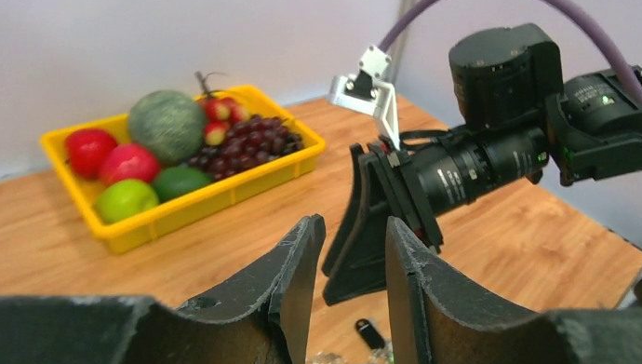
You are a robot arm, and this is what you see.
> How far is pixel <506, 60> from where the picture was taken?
Close to 24.3 centimeters.
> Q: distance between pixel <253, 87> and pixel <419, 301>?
Looks like 81.9 centimeters.
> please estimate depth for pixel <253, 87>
Maybe 85.1 centimeters.
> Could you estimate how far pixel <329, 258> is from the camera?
I'd say 36.0 centimeters.
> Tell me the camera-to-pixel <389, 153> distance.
Around 28.8 centimeters.
